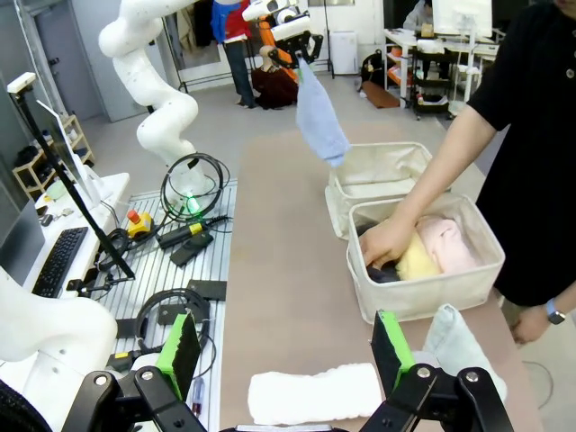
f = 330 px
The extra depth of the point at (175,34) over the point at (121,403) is 3701 millimeters.
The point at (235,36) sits 3142 millimeters from the camera.
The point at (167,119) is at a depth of 932 millimeters.
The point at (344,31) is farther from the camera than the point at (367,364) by 3273 millimeters.
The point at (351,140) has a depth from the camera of 1123 millimeters.
